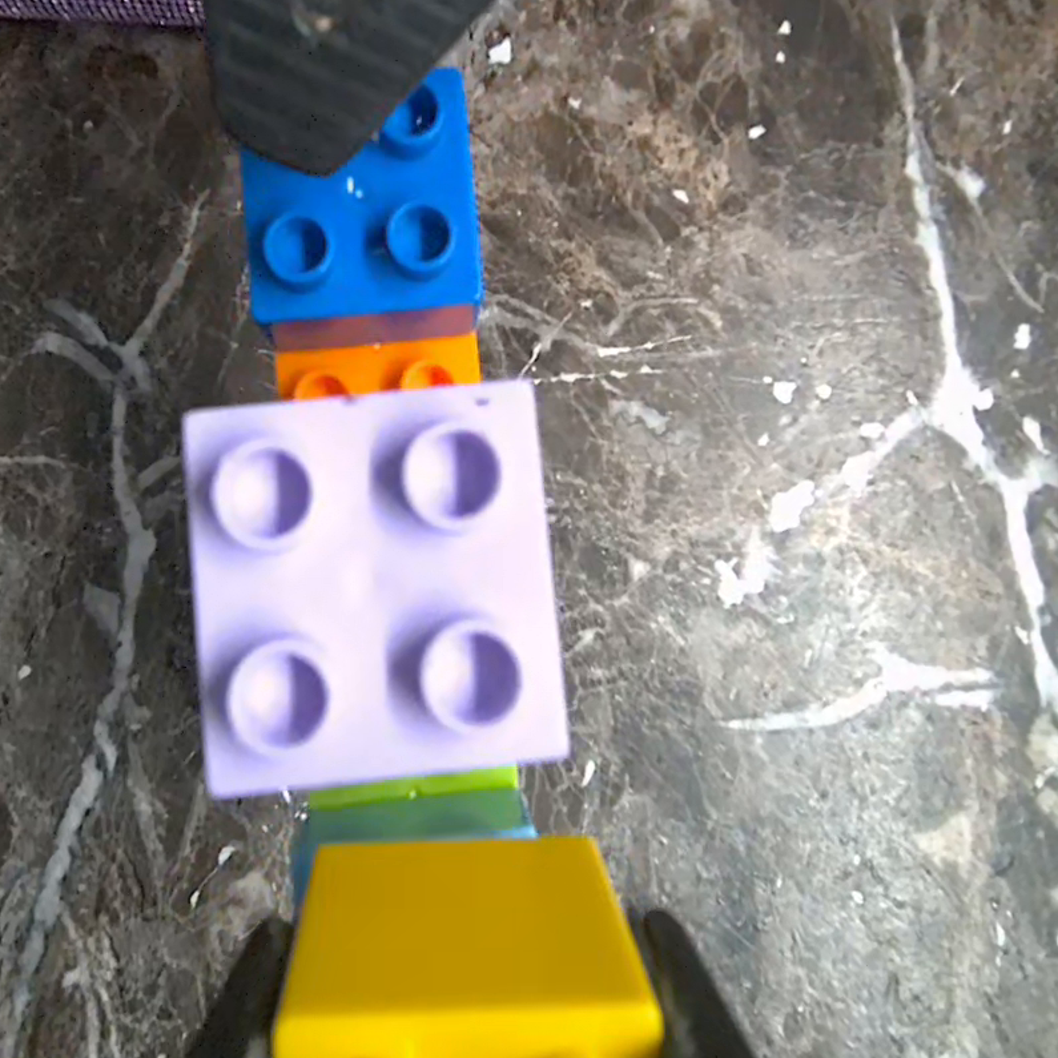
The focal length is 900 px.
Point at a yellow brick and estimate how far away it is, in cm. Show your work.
Position in the image: (465, 1022)
Edge pixels: (273, 1041), (661, 1028)
Apparent span = √((661 − 273)² + (1041 − 1028)²) = 388 px
Real span ≈ 3.1 cm
Distance from the camera = focal length × real span / apparent span = 900 × 3.1 / 388 = 7.2 cm
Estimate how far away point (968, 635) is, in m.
0.23
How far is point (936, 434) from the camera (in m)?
0.24
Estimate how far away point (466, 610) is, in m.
0.08
